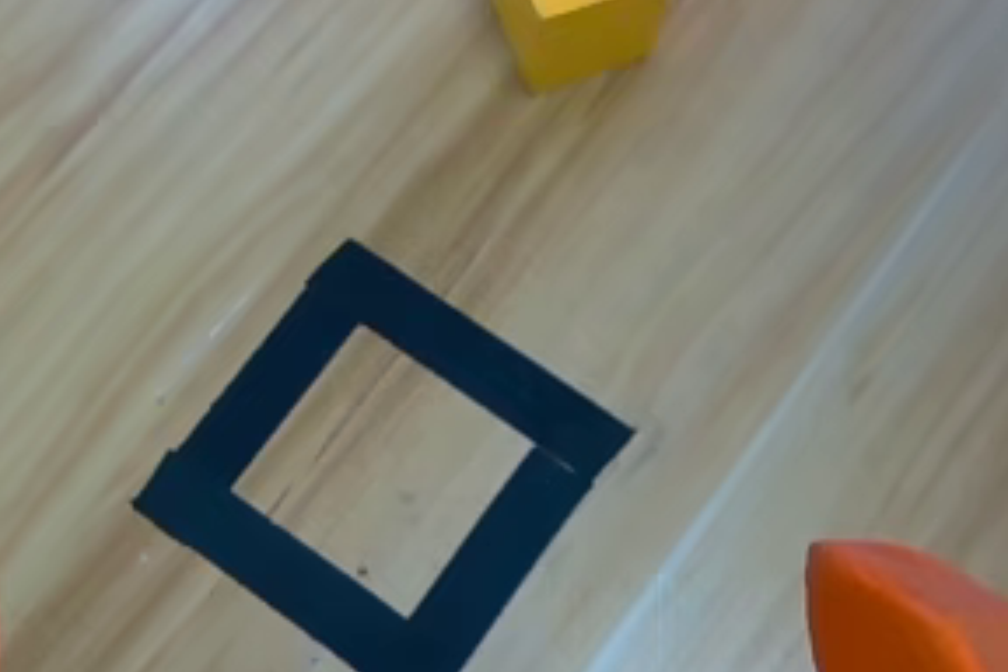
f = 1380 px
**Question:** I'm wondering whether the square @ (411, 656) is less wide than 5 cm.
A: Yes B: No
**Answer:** B

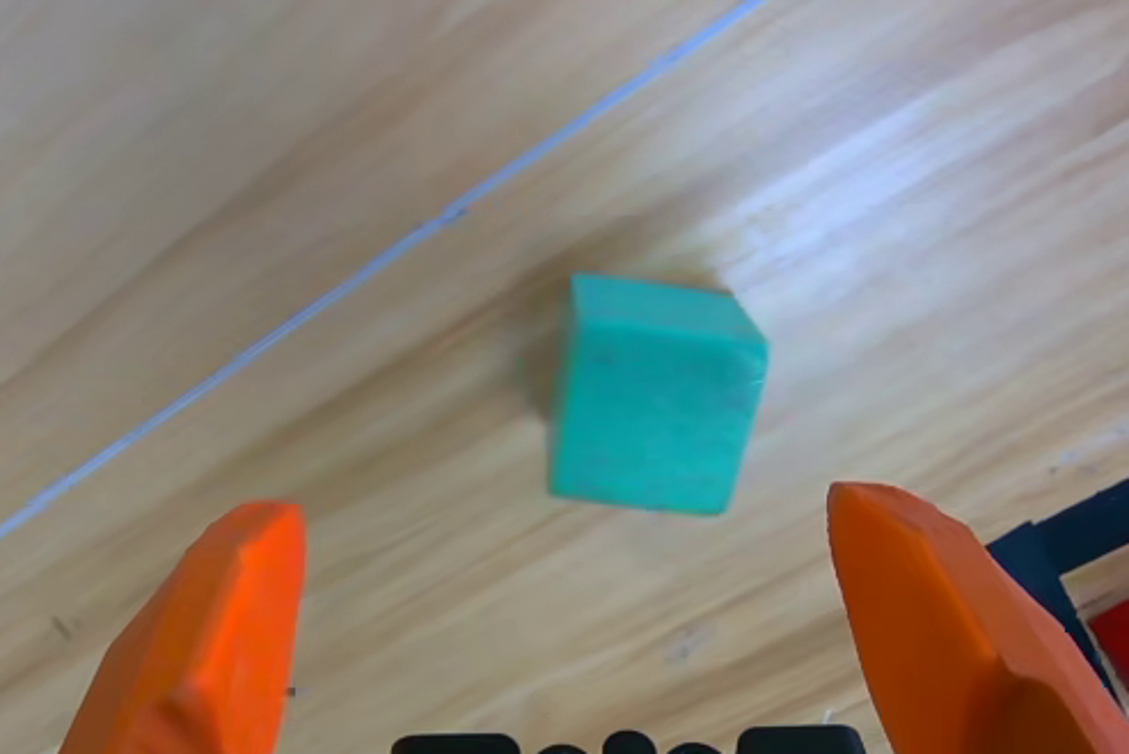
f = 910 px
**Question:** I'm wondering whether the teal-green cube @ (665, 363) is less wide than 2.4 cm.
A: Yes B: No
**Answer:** B

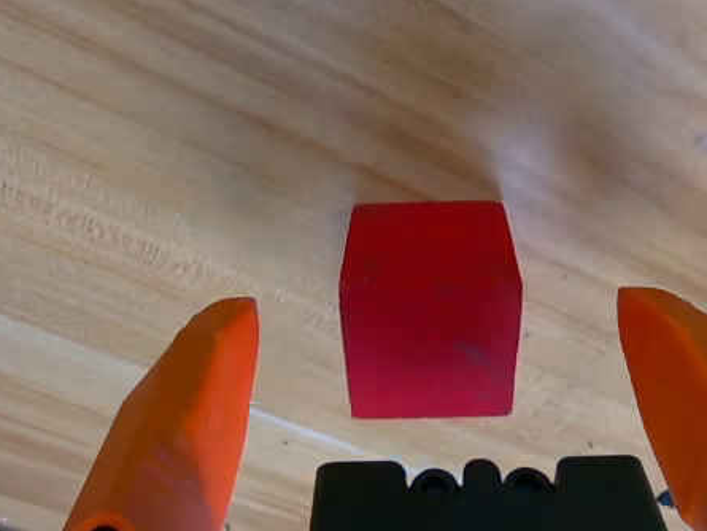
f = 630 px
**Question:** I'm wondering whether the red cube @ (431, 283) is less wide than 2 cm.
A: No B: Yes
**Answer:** A

